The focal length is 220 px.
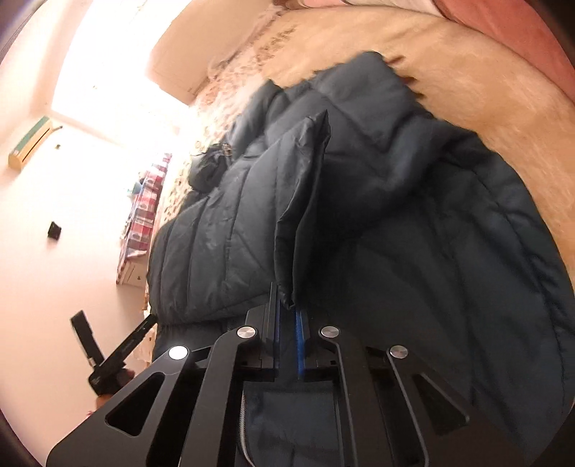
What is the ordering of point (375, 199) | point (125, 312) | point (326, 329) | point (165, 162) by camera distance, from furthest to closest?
point (165, 162), point (125, 312), point (375, 199), point (326, 329)

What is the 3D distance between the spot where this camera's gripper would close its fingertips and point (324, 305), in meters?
0.035

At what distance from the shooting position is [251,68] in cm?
59.0

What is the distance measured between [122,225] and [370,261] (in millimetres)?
2267

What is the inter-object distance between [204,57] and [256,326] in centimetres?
183.4

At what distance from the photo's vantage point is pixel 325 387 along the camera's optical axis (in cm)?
12.2

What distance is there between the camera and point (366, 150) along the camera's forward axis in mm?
148

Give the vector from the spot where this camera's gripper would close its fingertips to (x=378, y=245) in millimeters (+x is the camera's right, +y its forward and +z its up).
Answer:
(59, 8, 30)

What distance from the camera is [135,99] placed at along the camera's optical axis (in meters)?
2.342

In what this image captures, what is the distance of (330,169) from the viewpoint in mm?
159

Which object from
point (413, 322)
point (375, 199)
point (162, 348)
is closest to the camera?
point (413, 322)

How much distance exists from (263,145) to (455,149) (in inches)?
8.05

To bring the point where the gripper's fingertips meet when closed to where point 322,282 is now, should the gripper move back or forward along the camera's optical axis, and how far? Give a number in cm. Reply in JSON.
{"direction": "forward", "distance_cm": 2.8}

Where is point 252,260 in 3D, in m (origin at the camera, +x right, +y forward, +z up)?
(-0.025, 0.165, -0.018)

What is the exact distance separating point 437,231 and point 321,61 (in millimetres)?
365

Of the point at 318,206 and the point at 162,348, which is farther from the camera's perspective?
the point at 162,348

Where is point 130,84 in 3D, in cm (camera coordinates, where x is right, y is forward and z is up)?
(-229.5, 208.0, 223.0)

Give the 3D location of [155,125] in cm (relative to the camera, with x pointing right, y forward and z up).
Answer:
(-198.3, 263.6, 167.1)

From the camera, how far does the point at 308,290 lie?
0.164 meters

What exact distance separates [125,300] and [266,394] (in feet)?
6.120

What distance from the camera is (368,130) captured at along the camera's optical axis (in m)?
0.150

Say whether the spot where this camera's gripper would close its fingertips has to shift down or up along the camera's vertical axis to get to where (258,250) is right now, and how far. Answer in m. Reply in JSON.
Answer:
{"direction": "up", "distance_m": 0.025}

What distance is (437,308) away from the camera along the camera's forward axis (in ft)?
0.323

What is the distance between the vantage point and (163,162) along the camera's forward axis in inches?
71.55

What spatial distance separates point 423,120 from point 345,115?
0.234 ft

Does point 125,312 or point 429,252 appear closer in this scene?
point 429,252

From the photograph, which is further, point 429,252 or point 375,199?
point 375,199
